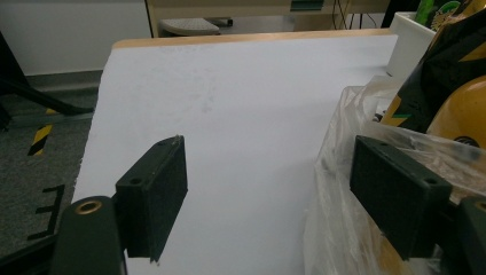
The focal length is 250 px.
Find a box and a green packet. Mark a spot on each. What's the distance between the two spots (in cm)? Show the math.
Box: at (415, 36), depth ≈ 31.7 cm
Green packet: at (432, 15), depth ≈ 33.5 cm
Difference across the image ≈ 5.0 cm
Depth difference = 33.5 - 31.7 = 1.8 cm
Distance = √(difference across the image² + depth difference²) = √(5.0² + 1.8²) = 5.3 cm
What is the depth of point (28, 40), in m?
1.149
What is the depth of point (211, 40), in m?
0.449
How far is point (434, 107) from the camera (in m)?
0.142
